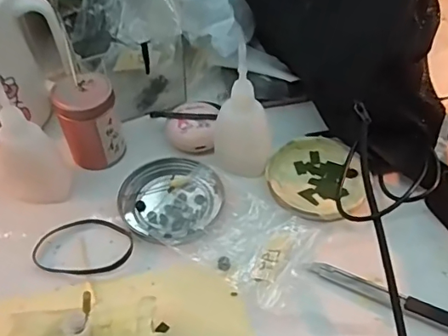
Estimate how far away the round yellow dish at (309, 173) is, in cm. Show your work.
Endpoints: (265, 178), (361, 179)
Actual size: about 7.6 cm
Size in the image = sqrt((361 - 265)^2 + (179 - 178)^2) = 96 px
Focal length: about 510 px
Depth = focal length * actual size / size in the image = 510 * 7.6 / 96 = 40.4 cm
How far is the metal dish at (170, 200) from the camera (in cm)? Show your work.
Endpoints: (117, 200), (224, 200)
Actual size: about 8.2 cm
Size in the image = 224 - 117 = 107 px
Depth = focal length * actual size / size in the image = 510 * 8.2 / 107 = 39.1 cm
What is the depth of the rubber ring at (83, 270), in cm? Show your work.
Endpoints: (33, 248), (133, 248)
Actual size: about 7.3 cm
Size in the image = 133 - 33 = 100 px
Depth = focal length * actual size / size in the image = 510 * 7.3 / 100 = 37.2 cm
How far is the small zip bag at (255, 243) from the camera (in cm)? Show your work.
Endpoints: (184, 243), (285, 307)
Actual size: about 8.6 cm
Size in the image = sqrt((285 - 184)^2 + (307 - 243)^2) = 120 px
Depth = focal length * actual size / size in the image = 510 * 8.6 / 120 = 36.5 cm
